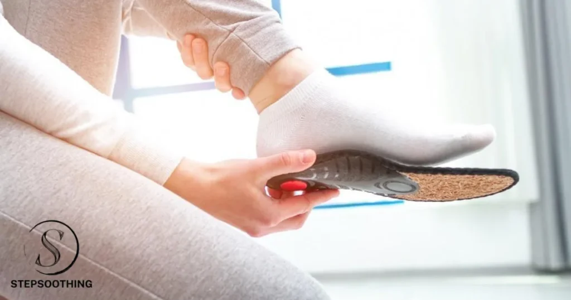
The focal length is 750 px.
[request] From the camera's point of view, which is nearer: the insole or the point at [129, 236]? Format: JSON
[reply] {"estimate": "point at [129, 236]"}
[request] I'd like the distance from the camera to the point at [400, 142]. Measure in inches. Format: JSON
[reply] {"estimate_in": 29.4}
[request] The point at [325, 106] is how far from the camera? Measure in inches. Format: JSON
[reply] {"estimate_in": 30.5}
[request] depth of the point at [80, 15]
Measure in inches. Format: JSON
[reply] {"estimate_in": 29.4}
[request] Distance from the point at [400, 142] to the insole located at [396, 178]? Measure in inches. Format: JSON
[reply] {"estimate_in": 1.5}
